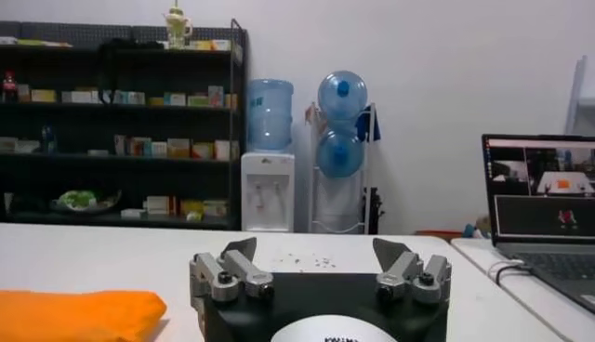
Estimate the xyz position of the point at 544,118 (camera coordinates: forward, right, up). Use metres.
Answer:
(2.008, 1.620, 0.358)

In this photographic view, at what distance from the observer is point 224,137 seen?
2066 mm

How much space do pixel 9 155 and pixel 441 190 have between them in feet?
8.937

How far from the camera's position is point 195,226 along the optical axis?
1832 millimetres

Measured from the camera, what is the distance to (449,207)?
2095 mm

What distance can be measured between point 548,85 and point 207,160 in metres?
2.243

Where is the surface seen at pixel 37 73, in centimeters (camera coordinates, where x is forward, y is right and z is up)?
(201.4, -175.6, 65.6)

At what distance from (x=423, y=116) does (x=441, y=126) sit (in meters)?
0.139

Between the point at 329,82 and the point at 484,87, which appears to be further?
the point at 484,87

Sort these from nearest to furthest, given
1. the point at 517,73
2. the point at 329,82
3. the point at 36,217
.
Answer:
1. the point at 329,82
2. the point at 36,217
3. the point at 517,73

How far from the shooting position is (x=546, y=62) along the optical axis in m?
1.961

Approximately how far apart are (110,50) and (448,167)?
2196 mm

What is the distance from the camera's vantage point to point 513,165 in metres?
0.667

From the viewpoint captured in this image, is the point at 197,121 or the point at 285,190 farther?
the point at 197,121

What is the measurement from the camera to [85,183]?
2073mm

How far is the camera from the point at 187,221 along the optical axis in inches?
71.86

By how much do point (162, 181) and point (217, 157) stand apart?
0.536 meters

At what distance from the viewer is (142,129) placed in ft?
6.754

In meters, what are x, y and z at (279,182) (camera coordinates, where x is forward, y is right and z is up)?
(1.709, -0.121, -0.057)

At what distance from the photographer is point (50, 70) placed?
200.9 centimetres

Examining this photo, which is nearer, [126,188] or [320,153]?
[320,153]

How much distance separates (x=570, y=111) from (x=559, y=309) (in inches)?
86.23

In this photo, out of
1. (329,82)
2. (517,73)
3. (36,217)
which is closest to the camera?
(329,82)
